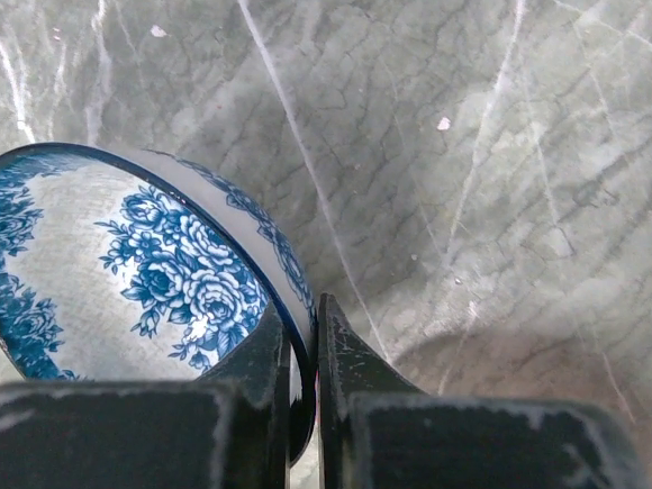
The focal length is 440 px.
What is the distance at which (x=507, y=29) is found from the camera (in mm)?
139

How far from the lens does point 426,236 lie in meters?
0.16

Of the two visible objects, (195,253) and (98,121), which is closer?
(195,253)

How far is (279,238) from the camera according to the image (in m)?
0.12

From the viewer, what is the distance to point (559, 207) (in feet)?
0.50

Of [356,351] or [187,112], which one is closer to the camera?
[356,351]

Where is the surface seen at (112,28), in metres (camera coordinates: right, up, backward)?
(-0.080, 0.081, -0.161)

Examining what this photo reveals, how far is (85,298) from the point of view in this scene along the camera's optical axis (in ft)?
0.52

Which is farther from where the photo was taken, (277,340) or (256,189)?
(256,189)

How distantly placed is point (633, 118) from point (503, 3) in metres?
0.06

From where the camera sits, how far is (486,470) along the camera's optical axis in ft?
0.10

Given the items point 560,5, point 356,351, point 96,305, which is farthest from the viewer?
point 96,305

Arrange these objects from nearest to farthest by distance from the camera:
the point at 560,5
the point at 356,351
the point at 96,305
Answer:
the point at 356,351 → the point at 560,5 → the point at 96,305

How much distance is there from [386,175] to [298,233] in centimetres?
4.0

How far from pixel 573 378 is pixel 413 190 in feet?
0.31

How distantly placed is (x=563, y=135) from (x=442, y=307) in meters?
0.07

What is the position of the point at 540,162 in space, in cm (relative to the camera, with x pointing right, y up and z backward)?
(7.1, 2.7, -14.8)

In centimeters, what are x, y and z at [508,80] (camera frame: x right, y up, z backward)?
(5.9, 5.3, -14.3)

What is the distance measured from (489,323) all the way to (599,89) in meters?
0.09

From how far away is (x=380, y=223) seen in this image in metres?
0.16

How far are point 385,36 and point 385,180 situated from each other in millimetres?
48

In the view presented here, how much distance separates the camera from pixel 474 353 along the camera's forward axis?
171mm

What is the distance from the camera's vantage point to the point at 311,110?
6.17 inches
